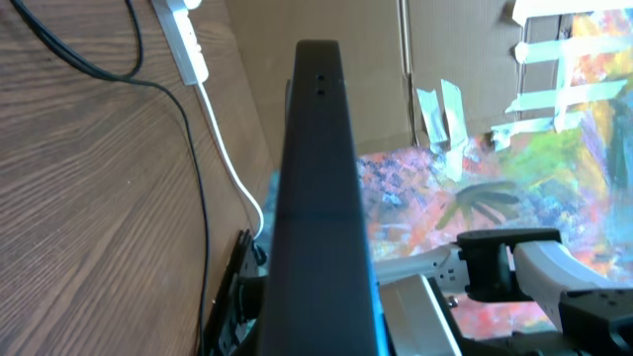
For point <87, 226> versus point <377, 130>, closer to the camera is point <87, 226>.
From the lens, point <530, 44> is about 846 millimetres away.
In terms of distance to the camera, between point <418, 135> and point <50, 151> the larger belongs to point <418, 135>.
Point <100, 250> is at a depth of 281 millimetres.
